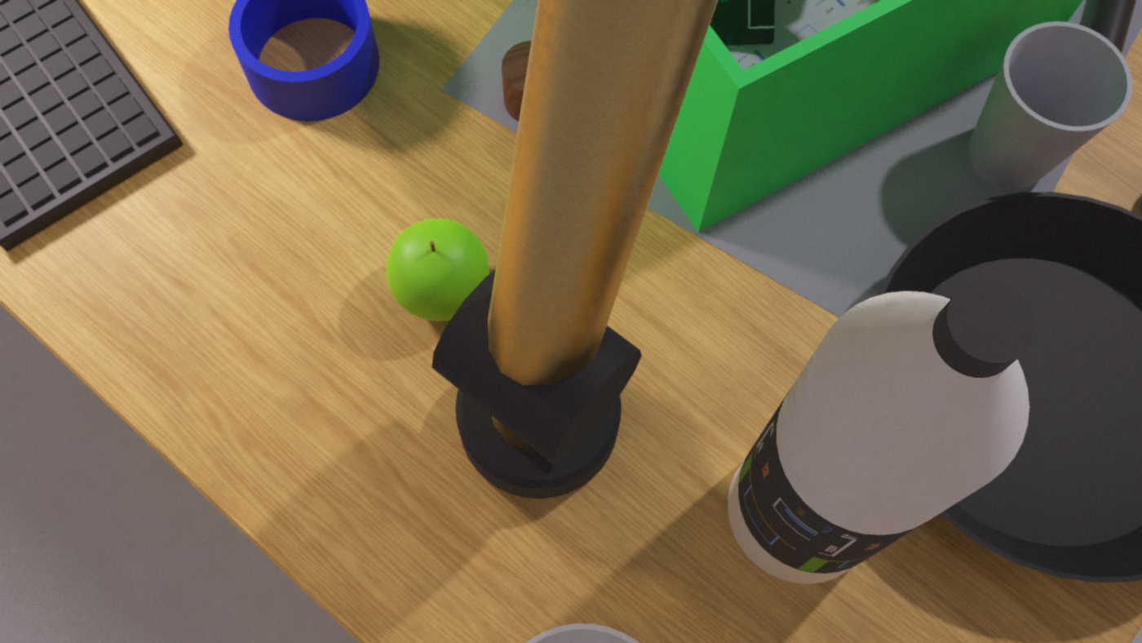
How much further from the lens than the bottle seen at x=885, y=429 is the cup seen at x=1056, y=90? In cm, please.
30.3 cm

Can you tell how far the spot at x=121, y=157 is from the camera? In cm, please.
73.7 cm

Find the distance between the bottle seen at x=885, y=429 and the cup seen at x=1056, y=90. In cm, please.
40.8 cm

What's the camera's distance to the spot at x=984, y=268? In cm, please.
73.0 cm

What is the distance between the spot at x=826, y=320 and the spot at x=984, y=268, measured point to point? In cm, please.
11.0 cm

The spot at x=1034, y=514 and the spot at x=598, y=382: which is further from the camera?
The spot at x=1034, y=514

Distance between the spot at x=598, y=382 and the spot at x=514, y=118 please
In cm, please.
28.2 cm

